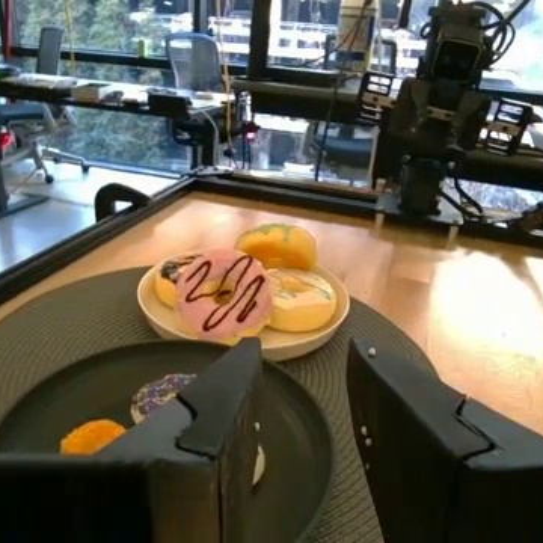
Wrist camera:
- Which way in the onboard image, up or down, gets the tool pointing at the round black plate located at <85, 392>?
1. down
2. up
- 1.
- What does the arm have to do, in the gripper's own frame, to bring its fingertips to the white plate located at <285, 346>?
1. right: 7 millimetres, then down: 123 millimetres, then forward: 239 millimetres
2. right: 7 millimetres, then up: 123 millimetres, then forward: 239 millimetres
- 1.
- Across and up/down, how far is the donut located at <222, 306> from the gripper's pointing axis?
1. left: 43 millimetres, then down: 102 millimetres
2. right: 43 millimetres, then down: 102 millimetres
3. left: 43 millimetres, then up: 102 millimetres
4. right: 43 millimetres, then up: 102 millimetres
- 1.
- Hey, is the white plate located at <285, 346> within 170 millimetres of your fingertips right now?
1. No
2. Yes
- 1.
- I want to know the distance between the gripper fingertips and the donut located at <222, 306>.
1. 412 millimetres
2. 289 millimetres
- 2.
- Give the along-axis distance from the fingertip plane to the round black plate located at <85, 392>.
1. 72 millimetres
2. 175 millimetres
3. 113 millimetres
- 2.
